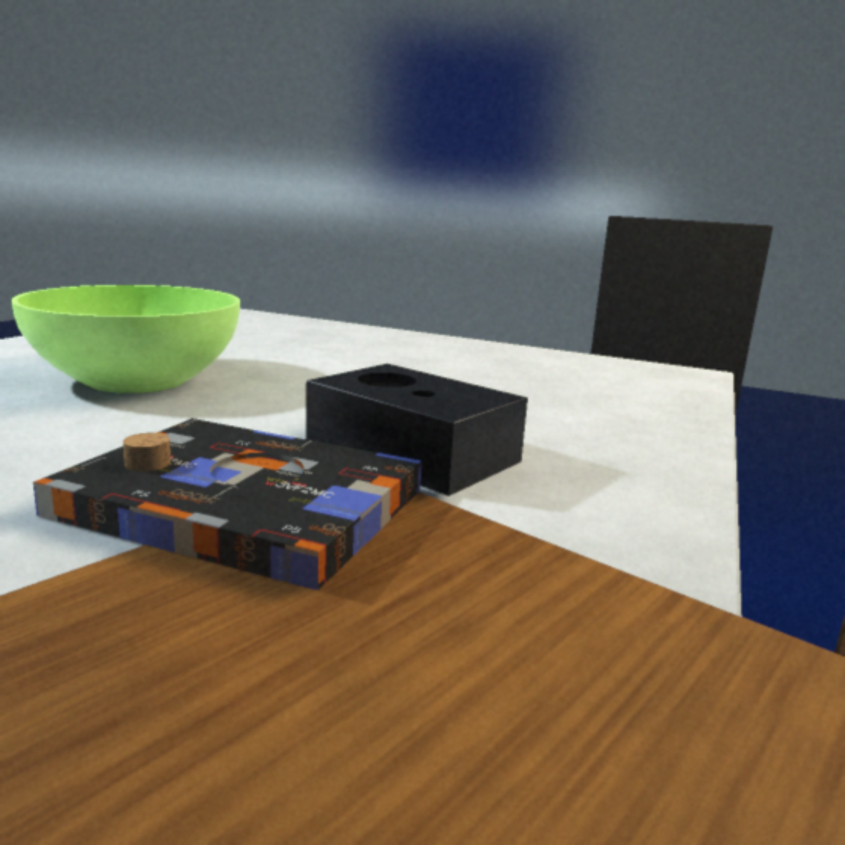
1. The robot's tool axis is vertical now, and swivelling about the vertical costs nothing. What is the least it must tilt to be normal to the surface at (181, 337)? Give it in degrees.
76 deg
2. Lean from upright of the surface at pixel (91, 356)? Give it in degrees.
29 deg
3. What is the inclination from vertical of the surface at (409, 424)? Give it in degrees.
0 deg
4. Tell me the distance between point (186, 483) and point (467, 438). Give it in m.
0.16 metres
